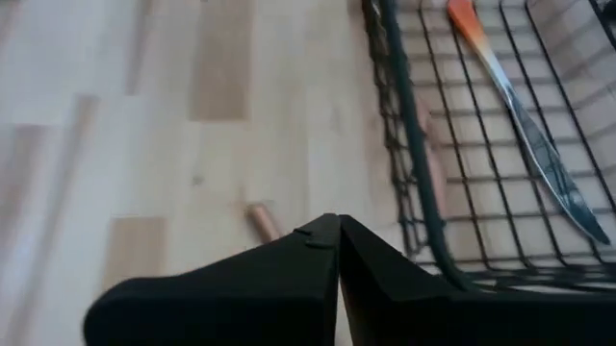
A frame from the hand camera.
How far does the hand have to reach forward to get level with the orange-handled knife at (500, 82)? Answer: 17.0 cm
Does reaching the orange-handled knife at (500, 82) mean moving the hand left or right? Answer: Right
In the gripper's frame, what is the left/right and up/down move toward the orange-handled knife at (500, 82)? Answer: Right 14.7 cm, up 3.8 cm
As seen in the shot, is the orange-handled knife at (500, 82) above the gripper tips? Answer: Yes
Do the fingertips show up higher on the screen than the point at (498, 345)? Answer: Yes
